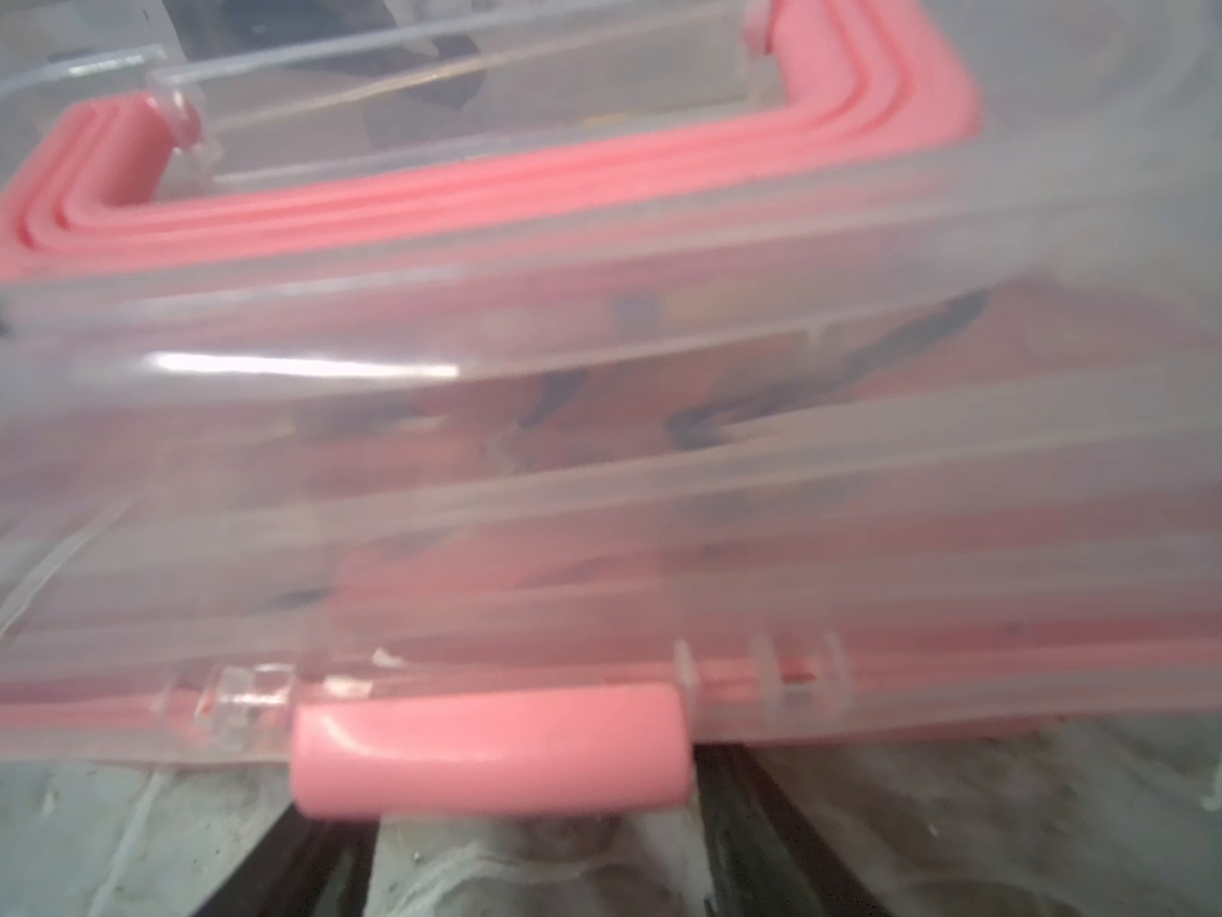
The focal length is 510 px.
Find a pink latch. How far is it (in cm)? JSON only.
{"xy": [364, 746], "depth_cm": 6.3}
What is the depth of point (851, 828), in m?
0.118
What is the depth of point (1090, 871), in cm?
10.8
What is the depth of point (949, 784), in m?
0.120
